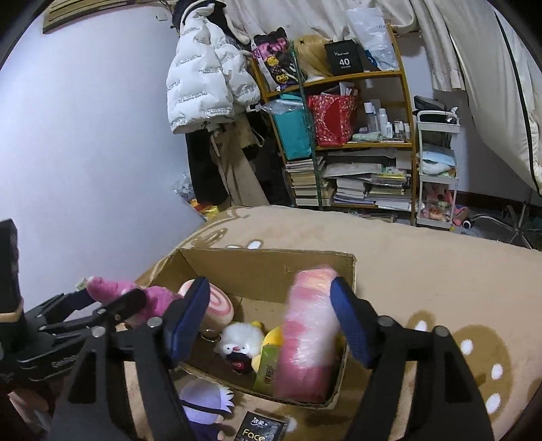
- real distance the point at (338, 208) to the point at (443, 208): 595 mm
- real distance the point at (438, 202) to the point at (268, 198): 997 mm
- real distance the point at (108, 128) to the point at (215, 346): 1245 mm
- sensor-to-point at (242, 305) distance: 307 mm
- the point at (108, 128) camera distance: 829 mm
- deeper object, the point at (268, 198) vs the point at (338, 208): the point at (268, 198)
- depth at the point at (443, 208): 786 mm
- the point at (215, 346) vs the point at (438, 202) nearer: the point at (215, 346)
